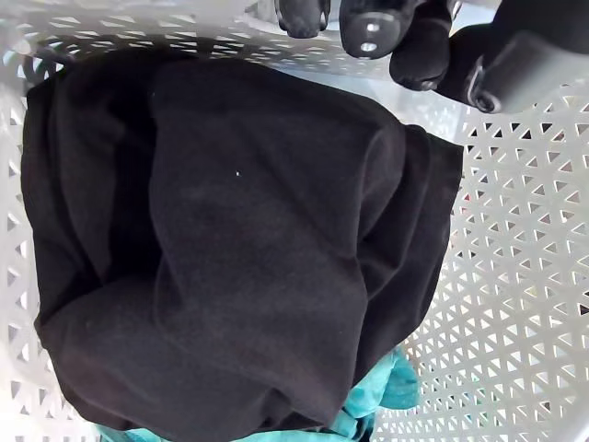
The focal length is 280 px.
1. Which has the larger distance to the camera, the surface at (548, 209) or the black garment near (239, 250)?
The surface at (548, 209), I'd say.
